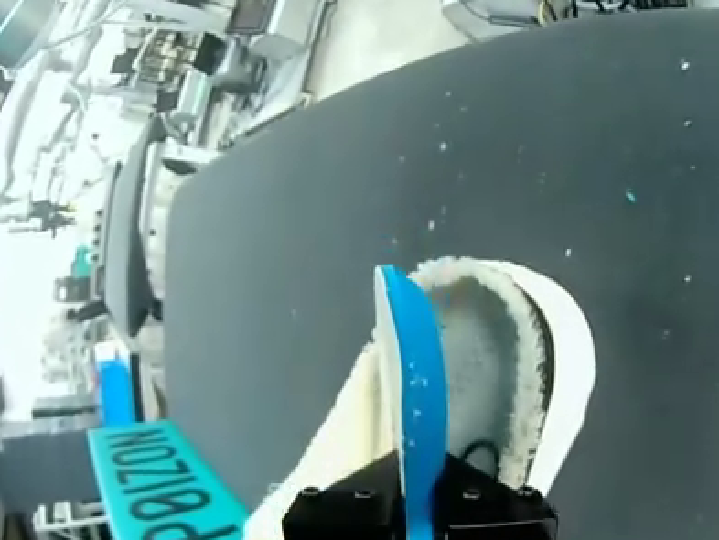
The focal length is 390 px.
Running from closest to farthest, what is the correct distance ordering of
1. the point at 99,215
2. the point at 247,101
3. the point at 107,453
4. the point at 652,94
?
1. the point at 652,94
2. the point at 107,453
3. the point at 247,101
4. the point at 99,215

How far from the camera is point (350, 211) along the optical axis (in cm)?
24.2

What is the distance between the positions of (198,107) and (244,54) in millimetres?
982

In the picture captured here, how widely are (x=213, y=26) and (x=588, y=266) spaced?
2.158 metres

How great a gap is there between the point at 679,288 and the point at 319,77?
5.955 feet

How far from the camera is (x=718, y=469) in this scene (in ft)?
0.264

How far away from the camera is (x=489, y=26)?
2.535 feet

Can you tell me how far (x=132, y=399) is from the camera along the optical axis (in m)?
1.137

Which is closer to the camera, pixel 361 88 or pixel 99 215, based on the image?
pixel 361 88

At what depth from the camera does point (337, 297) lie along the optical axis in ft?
0.802

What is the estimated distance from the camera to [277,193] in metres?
0.315

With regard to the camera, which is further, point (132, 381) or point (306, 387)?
point (132, 381)

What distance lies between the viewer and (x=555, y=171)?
14.6 cm

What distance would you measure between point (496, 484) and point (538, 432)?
0.027 m

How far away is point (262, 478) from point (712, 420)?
0.349 m

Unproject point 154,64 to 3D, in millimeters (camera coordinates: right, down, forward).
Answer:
(-1909, -1888, 2797)

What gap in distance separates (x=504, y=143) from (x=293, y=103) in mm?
1661

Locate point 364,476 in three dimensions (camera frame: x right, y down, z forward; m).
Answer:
(0.000, 0.054, 0.091)

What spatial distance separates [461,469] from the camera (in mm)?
90

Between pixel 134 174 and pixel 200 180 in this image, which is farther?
pixel 134 174

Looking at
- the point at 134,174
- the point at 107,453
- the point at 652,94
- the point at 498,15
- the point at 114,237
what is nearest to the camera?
the point at 652,94

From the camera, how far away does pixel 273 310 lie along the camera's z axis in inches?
11.96

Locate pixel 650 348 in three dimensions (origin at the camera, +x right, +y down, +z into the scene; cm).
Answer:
(10.6, 2.6, 11.1)
